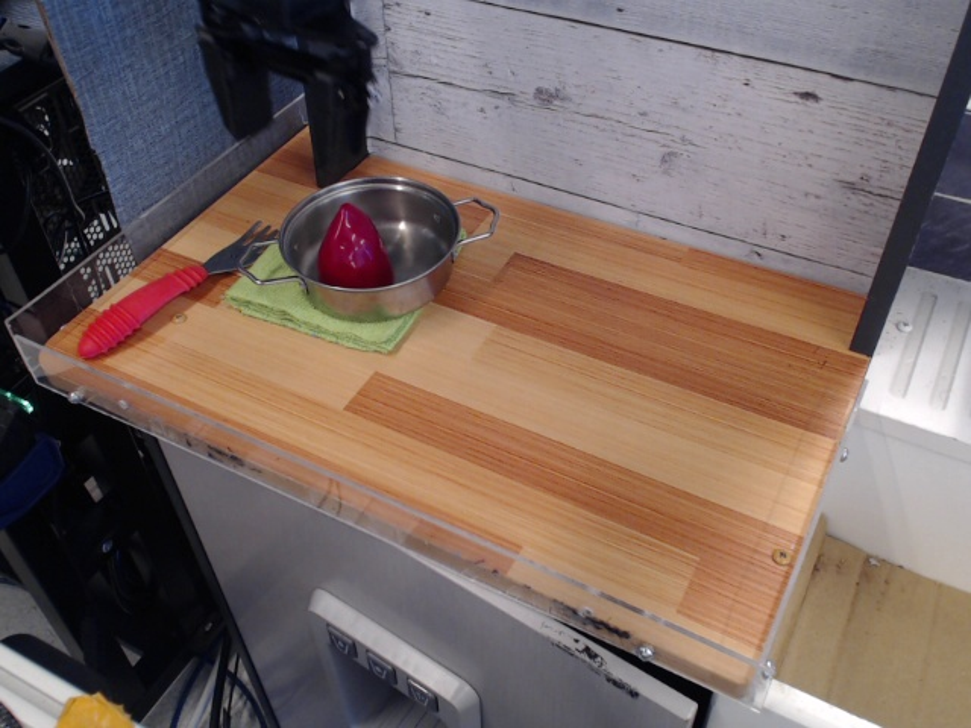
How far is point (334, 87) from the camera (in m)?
0.40
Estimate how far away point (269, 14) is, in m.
0.40
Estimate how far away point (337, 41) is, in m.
0.39
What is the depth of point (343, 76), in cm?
39.9
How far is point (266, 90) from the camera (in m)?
0.46
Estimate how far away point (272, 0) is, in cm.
39.1
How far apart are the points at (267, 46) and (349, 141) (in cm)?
5.6
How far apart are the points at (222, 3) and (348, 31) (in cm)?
6.4
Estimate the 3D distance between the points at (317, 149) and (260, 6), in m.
0.06
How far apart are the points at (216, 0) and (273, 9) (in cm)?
3.9
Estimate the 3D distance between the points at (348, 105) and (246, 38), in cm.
6.5
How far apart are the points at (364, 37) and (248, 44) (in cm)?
6.8
